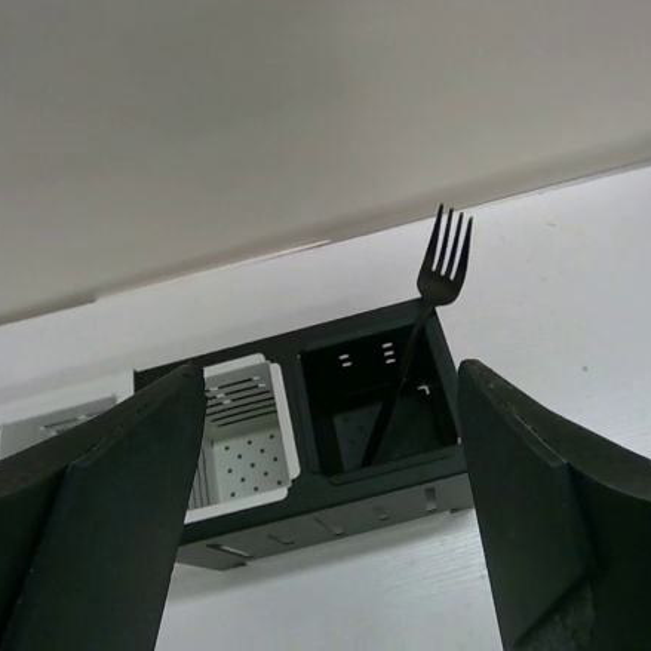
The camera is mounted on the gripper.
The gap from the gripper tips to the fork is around 19 cm.
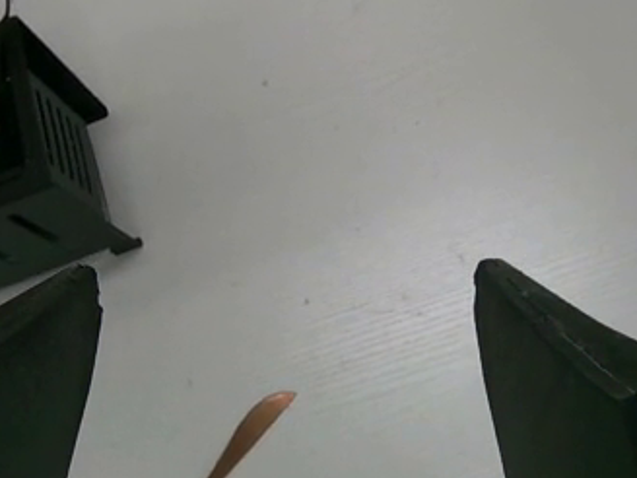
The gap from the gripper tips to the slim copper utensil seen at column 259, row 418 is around 33 cm.
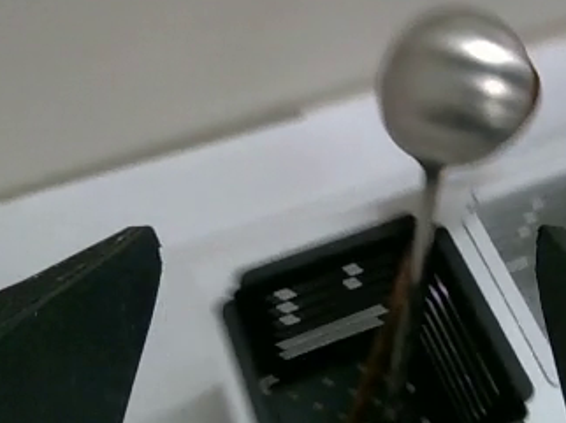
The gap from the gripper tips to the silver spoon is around 8 cm.
